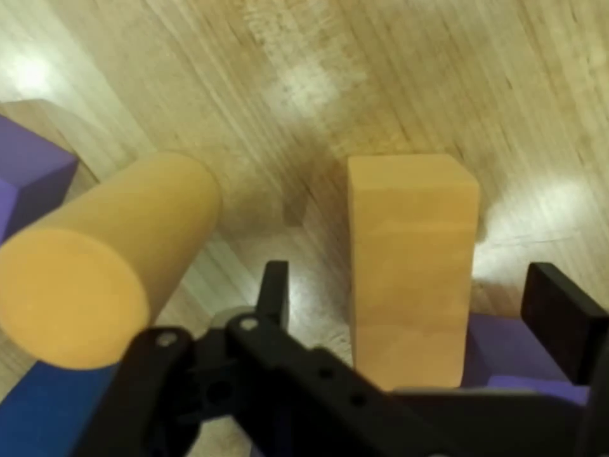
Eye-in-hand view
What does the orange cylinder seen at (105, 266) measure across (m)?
0.034 meters.
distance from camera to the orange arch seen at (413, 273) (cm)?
14.6 centimeters.
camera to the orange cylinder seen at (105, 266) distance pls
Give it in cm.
10.5 centimeters.
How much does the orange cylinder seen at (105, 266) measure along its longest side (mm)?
81 millimeters.
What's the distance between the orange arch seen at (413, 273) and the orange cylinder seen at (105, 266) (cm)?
8.8 centimeters.
